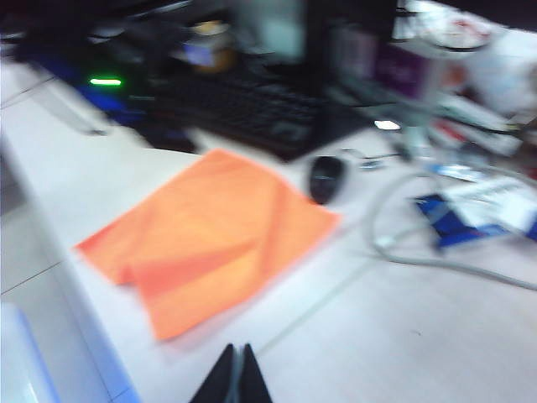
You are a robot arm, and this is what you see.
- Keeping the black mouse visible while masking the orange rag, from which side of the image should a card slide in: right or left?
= left
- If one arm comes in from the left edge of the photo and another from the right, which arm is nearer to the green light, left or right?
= left
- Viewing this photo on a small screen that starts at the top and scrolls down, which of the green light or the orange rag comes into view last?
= the orange rag
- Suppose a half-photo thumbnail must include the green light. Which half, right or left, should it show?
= left
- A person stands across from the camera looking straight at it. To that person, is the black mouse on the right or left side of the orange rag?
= left
